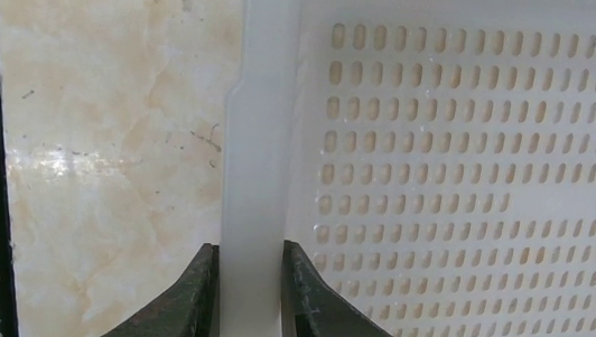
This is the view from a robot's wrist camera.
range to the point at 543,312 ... 29 cm
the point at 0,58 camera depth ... 20 cm
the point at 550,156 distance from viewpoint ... 26 cm
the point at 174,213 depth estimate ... 23 cm
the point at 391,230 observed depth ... 25 cm
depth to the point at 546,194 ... 26 cm
